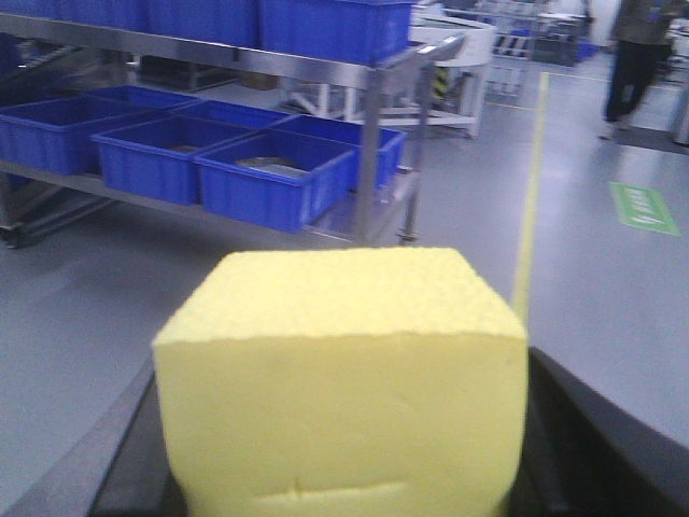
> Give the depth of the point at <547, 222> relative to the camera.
Roughly 9.0 ft
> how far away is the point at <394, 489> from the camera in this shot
Roughly 0.3 ft
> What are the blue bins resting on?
The blue bins are on the shelves of a metal rack.
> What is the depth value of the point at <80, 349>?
Roughly 5.3 ft
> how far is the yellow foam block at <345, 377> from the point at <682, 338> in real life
Roughly 7.2 ft
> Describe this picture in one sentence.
A pale yellow block is close to the camera between dark gripper fingers, with a metal rack of blue bins, a grey floor and a partly visible person in the background.
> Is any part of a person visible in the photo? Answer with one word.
Yes
